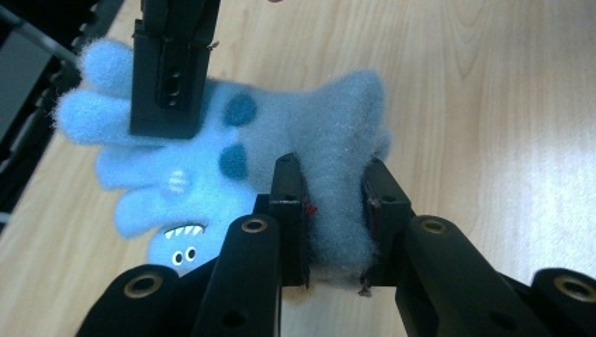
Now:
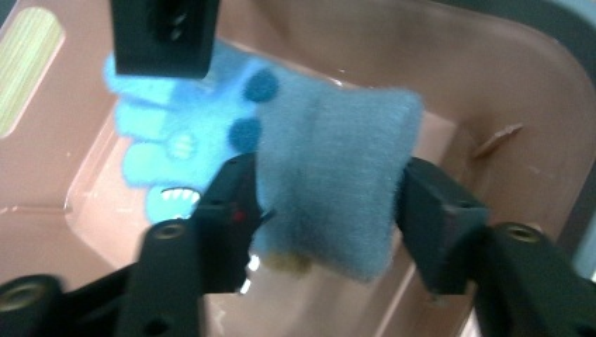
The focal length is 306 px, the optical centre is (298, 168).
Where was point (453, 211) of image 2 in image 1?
on the gripper
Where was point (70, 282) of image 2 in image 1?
out of view
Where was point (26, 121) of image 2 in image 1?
out of view
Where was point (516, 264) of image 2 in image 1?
on the gripper
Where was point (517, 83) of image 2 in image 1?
out of view
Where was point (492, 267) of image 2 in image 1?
on the gripper
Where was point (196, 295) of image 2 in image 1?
on the gripper
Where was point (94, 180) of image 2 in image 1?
out of view
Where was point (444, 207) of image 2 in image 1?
on the gripper
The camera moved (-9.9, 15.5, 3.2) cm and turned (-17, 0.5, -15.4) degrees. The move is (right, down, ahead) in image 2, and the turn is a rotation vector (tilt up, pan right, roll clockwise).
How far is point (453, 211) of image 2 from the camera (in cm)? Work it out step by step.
Match in image 1: it moves with the camera, so can't triangulate
Depth: about 6.9 cm
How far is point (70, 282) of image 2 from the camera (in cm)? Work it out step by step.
Match in image 1: out of view, so can't triangulate
Depth: about 17.1 cm
